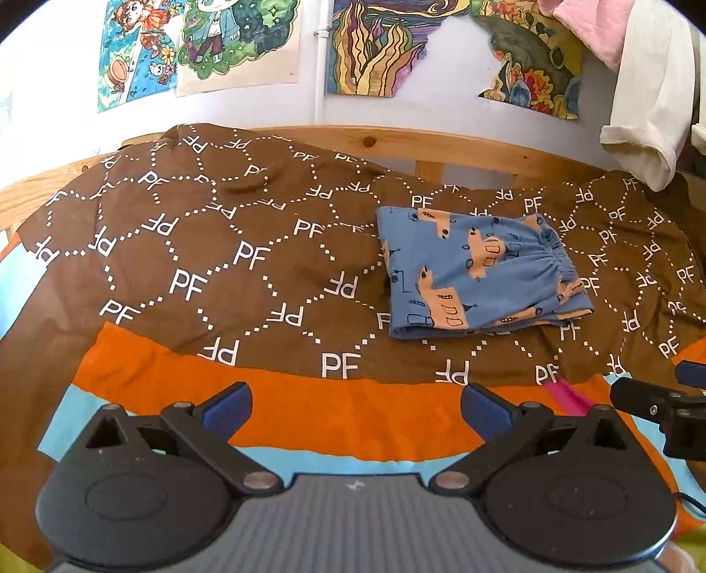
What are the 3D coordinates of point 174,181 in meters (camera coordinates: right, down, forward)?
(-0.208, -0.143, 0.312)

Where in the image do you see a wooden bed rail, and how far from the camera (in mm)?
(397, 141), 502 mm

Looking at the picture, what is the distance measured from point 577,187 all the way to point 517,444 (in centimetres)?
53.7

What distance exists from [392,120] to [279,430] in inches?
21.81

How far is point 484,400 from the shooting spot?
0.12m

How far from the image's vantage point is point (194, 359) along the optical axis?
240mm

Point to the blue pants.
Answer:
(477,273)

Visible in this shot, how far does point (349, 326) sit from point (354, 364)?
42 mm

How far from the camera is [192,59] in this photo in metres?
0.45

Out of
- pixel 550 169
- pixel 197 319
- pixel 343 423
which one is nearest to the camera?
pixel 343 423

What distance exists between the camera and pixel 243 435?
20.5 cm

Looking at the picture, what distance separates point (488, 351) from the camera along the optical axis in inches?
11.17

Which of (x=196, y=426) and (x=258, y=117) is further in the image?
(x=258, y=117)

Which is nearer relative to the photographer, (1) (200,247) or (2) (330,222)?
(1) (200,247)

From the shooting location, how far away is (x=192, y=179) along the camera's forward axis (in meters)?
0.33

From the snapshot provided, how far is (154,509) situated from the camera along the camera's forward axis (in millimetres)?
43

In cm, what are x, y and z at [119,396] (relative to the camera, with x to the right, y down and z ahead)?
(-16.8, 6.3, 18.1)

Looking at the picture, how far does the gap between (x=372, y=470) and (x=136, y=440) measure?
0.550 ft

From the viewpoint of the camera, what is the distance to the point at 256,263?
1.017ft
